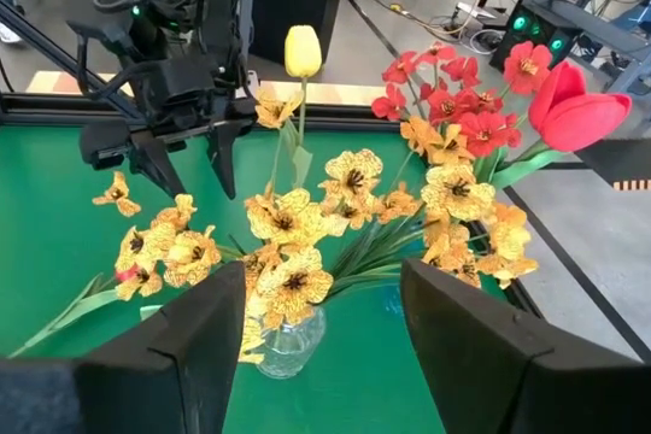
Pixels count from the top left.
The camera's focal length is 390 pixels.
[request] What planar nudge makes the fingers point straight at the red bud at pixel <576, 106>? Answer in a sentence.
[reply] Lining the jaws up with the red bud at pixel <576, 106> requires a translation of 0.171 m to the right and 0.033 m up.
[request] The red bud at pixel <576, 106> — depth? Answer in a sentence.
[reply] The red bud at pixel <576, 106> sits 0.239 m from the camera.
